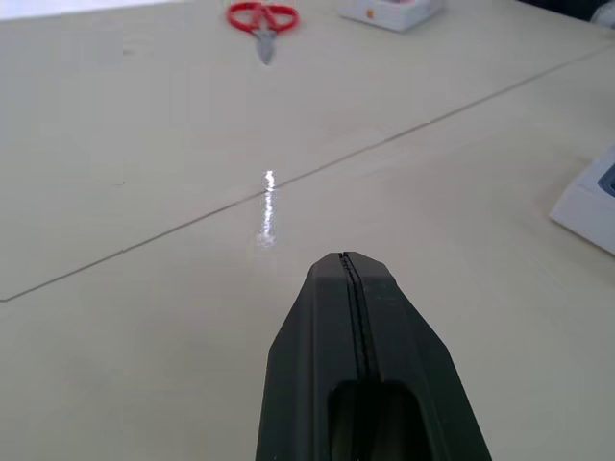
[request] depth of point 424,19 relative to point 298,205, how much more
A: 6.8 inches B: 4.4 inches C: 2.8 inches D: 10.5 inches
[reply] D
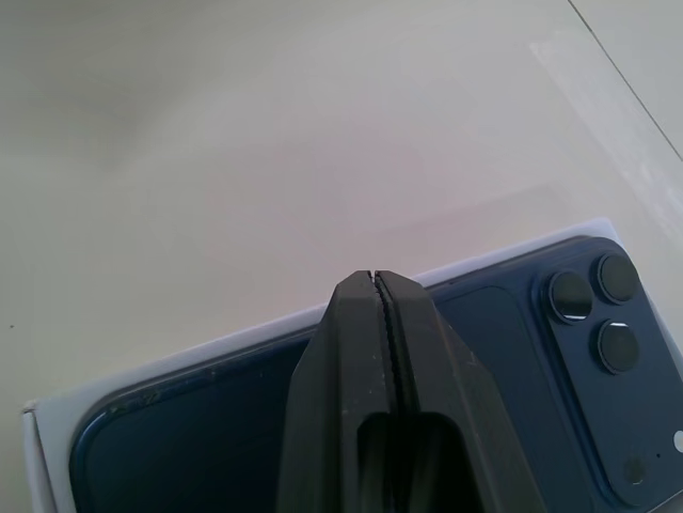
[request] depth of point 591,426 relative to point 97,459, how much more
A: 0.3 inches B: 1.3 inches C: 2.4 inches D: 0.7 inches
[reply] B
